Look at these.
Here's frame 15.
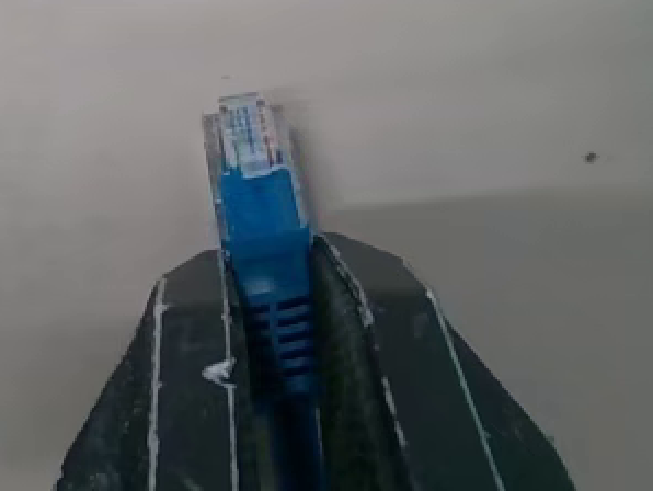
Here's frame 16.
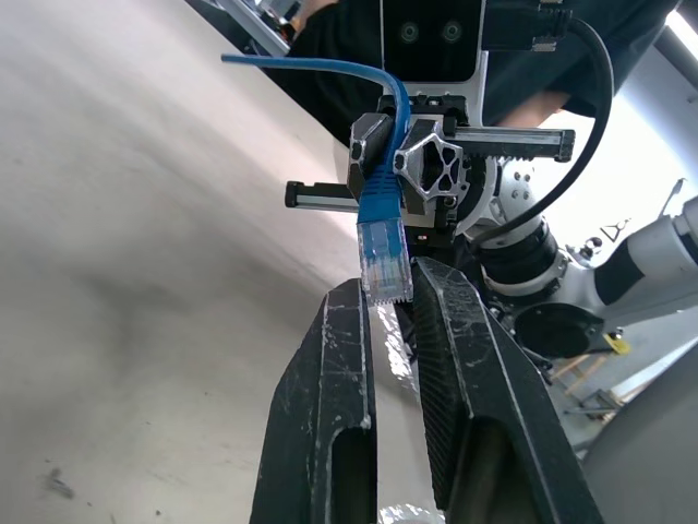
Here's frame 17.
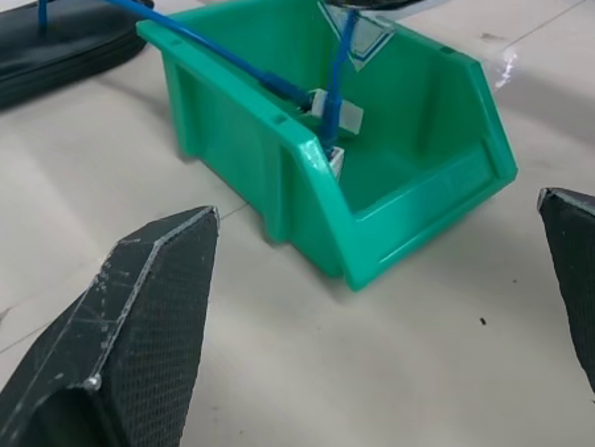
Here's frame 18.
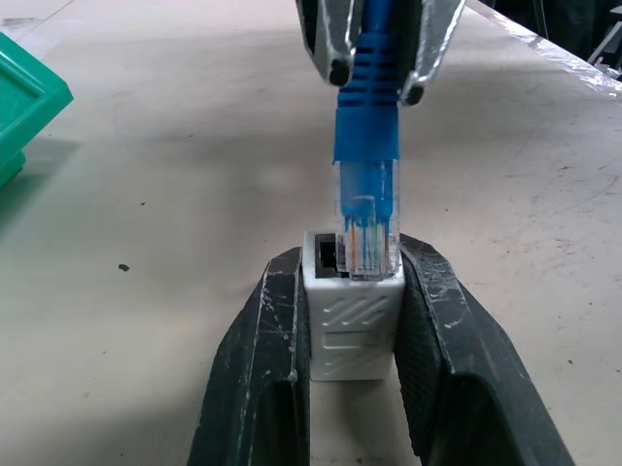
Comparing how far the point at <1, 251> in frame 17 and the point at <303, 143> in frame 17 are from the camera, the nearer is the point at <303, 143> in frame 17.
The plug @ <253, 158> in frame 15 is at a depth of 102mm.
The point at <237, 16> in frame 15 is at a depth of 127mm.
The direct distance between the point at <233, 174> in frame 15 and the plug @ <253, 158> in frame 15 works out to 4mm.
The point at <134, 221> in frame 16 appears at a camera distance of 191mm.
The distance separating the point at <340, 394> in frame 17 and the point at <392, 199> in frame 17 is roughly 83mm.
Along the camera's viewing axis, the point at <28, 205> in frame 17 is 292mm out.
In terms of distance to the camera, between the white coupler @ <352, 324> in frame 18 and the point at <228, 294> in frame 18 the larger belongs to the point at <228, 294> in frame 18.
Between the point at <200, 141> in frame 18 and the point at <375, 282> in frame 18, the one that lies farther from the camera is the point at <200, 141> in frame 18.
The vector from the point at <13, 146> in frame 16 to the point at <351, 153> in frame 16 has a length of 151mm.
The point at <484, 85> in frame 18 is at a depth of 207mm.
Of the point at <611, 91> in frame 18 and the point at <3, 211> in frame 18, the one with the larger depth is the point at <611, 91> in frame 18.
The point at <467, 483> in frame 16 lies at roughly 63mm from the camera.
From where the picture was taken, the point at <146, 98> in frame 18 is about 201mm away.
